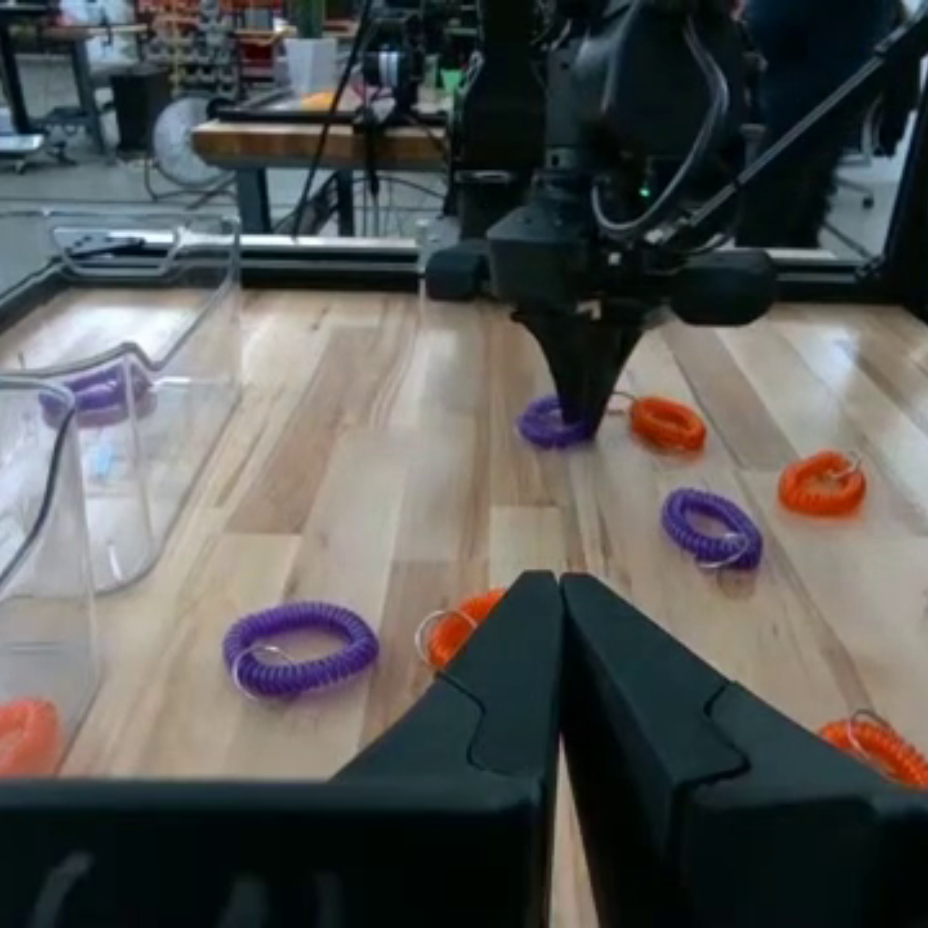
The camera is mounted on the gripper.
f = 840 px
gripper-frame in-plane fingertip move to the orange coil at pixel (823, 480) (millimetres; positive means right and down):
160, 96
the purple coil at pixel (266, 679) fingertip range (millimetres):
212
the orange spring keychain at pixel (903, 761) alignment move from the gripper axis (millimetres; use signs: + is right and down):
120, 122
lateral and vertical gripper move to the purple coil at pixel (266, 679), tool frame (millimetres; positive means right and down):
-91, 113
